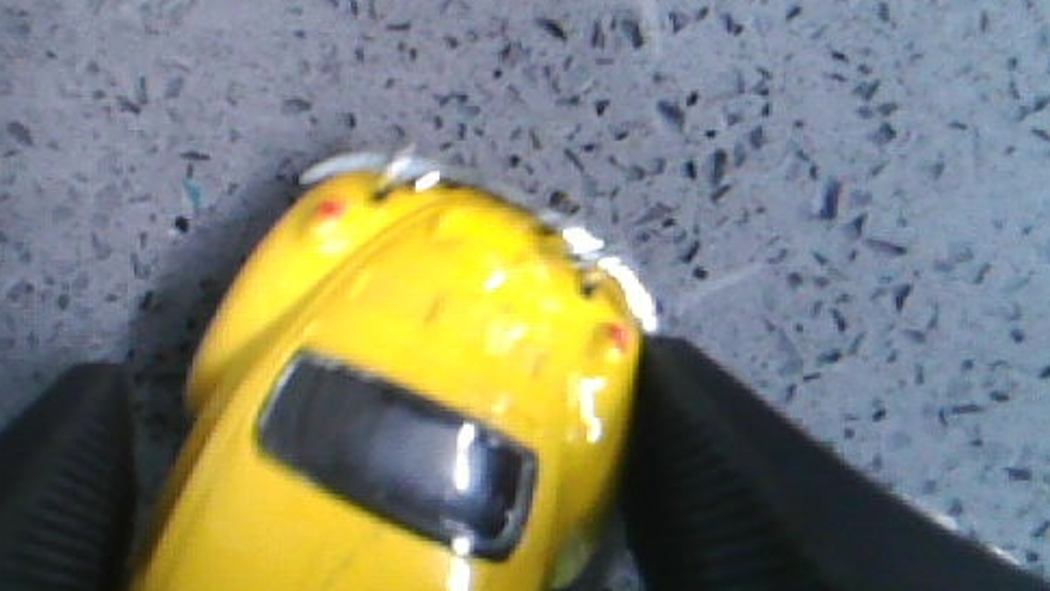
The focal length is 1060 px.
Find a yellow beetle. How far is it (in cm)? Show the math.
Location: (412, 382)
Opposite edges: (193, 413), (595, 536)
Size in the image = sqrt((595 - 193)^2 + (536 - 413)^2) = 420 px
True size: about 4.3 cm
Distance = focal length * true size / size in the image = 1060 * 4.3 / 420 = 10.9 cm
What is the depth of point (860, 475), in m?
0.086
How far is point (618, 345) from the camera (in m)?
0.109
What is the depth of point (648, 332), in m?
0.115
